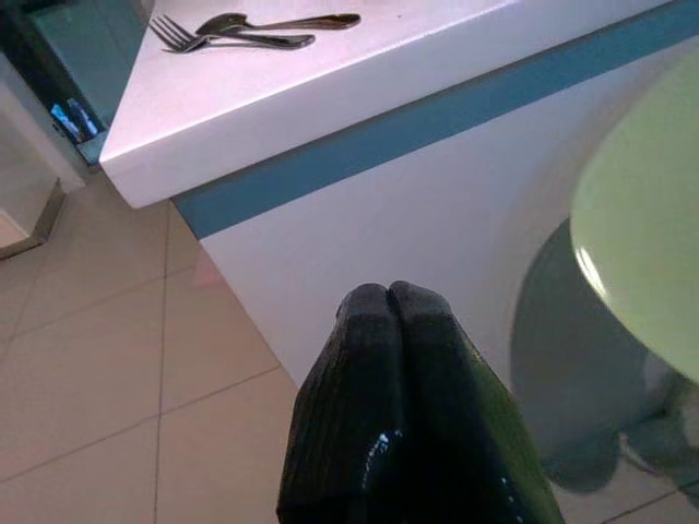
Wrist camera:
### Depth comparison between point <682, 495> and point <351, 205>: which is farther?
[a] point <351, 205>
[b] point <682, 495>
[b]

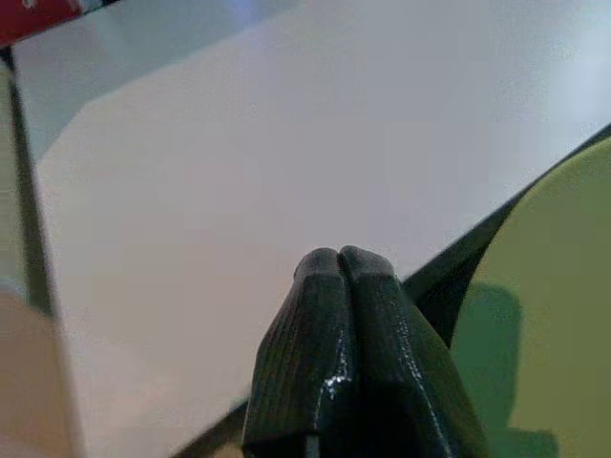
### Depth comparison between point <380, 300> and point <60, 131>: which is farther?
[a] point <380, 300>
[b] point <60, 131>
[b]

